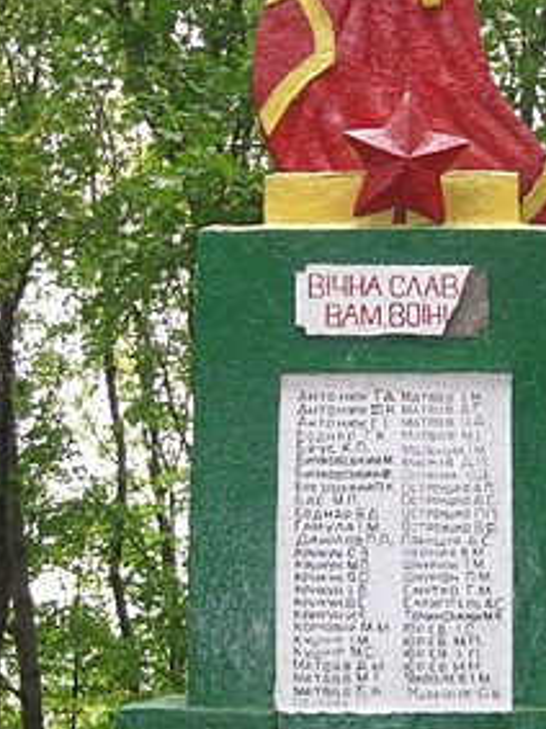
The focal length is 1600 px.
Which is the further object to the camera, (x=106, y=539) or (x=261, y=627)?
(x=106, y=539)

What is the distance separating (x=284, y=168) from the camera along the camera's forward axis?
5905mm

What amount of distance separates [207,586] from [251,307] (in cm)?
97

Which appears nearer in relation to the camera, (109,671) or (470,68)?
(470,68)

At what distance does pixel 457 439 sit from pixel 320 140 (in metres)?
1.26

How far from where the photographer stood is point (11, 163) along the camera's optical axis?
33.8ft

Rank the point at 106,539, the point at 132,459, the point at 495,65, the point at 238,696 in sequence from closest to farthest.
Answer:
the point at 238,696, the point at 495,65, the point at 106,539, the point at 132,459

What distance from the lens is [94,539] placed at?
53.7ft

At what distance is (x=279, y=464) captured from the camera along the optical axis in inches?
215

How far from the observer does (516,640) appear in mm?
5314

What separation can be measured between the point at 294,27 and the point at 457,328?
140 centimetres

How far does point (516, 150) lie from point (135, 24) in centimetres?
718

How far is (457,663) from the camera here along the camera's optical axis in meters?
5.30

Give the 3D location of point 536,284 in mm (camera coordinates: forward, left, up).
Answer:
(5526, -916, 278)

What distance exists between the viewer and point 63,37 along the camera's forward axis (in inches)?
486

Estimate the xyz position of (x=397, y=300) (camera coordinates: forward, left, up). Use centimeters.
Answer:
(552, -43, 22)

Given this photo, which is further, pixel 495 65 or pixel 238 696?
pixel 495 65

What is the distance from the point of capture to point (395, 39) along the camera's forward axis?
237 inches

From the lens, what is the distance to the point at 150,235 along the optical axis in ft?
38.1

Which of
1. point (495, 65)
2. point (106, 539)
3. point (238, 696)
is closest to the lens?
point (238, 696)

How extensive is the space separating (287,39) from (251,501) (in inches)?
71.2

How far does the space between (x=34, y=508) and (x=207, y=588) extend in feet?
30.6

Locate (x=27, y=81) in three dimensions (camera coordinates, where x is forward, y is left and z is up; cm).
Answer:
(1330, 199, 231)
